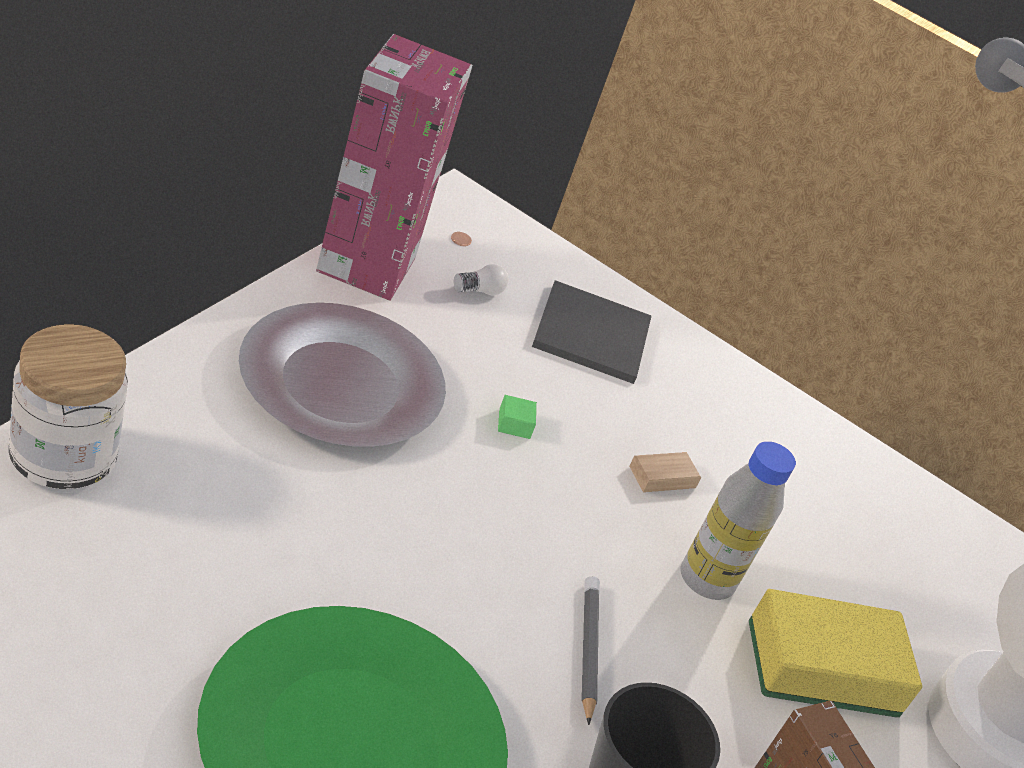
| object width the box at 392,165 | 80 millimetres |
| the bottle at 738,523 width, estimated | 43 millimetres |
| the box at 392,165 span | 210 millimetres |
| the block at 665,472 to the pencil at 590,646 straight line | 196 millimetres |
